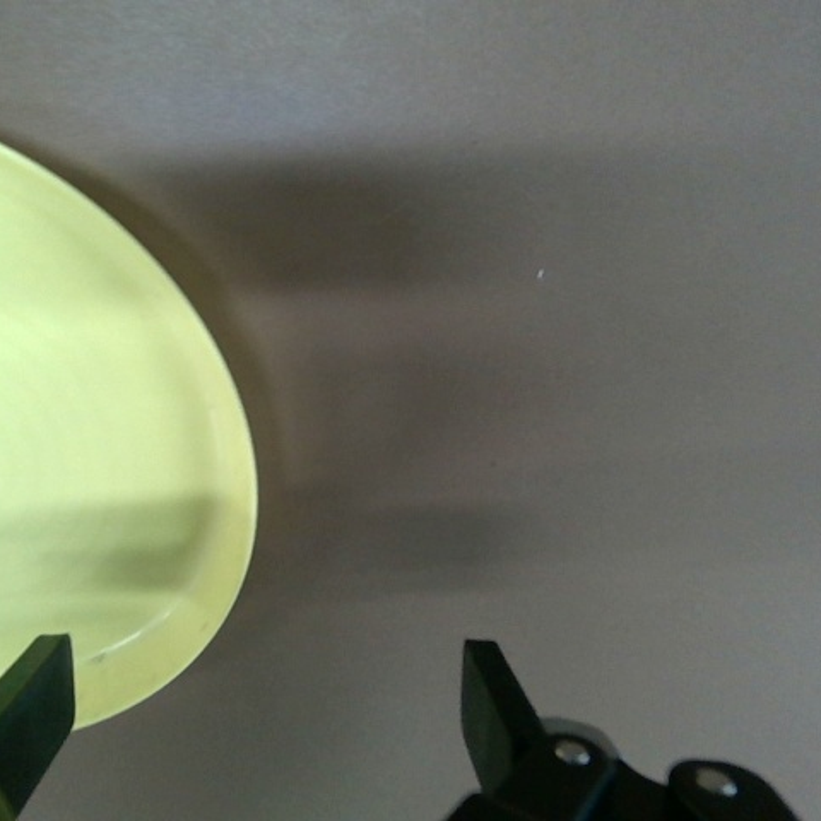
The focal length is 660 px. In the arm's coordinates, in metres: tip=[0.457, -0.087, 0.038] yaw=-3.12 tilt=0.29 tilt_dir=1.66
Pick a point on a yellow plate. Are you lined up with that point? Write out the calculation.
Yellow plate: pixel (11, 445)
Spot straight below the gripper: (277, 561)
Offset right in the image ≈ -0.071 m
Offset up in the image ≈ 0.042 m
Image right, in the arm's axes = (cos(yaw), sin(yaw)) = (cos(-3.12), sin(-3.12)) = (-1.000, -0.022)
Image up, in the arm's axes = (-sin(yaw), cos(yaw)) = (0.022, -1.000)
Move = offset right · image right + offset up · image up = -0.071 · (-1.000, -0.022) + 0.042 · (0.022, -1.000) = (0.072, -0.040) m
New position = tip + move = (0.457, -0.087) + (0.072, -0.040) = (0.529, -0.127) m
Distance to move = √(0.072² + (-0.040)²) = 0.082 m
Lined up (within 0.02 m)? 0.082 ≥ 0.02, so no
